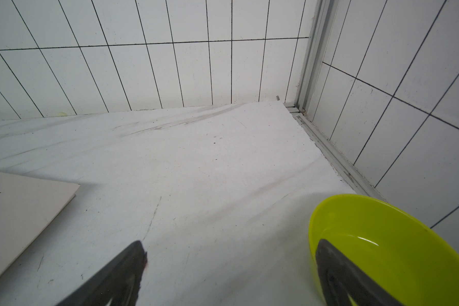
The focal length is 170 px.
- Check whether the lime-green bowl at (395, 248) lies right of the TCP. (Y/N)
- Y
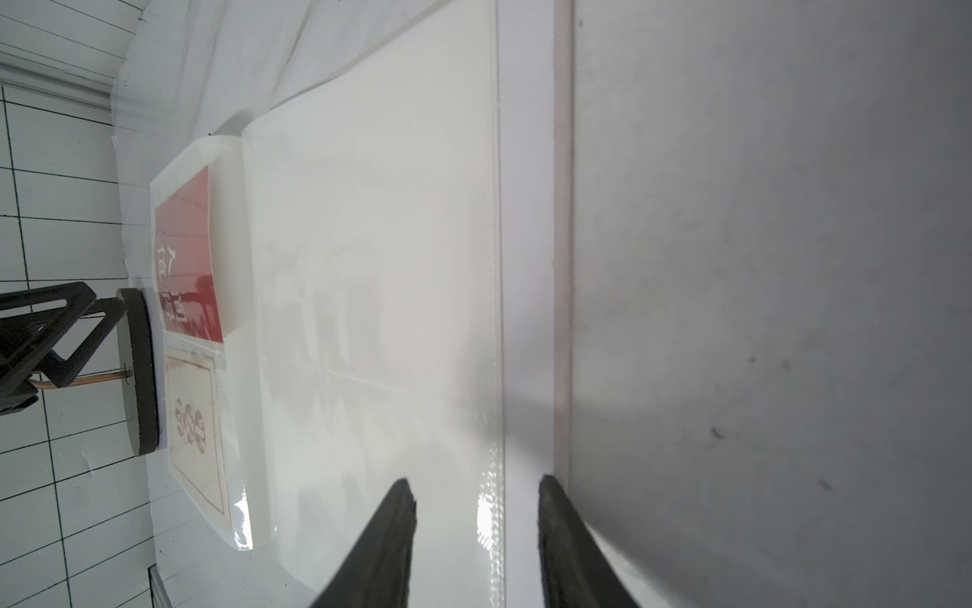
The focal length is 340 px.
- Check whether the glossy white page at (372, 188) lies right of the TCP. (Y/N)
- N
